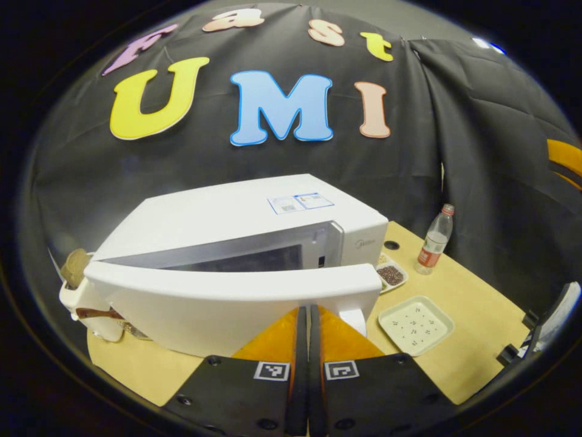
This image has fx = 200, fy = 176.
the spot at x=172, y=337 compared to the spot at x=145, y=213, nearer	The spot at x=172, y=337
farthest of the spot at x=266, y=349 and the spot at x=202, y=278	The spot at x=202, y=278
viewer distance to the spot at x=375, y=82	57.5 centimeters
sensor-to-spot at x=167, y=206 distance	30.1 centimeters
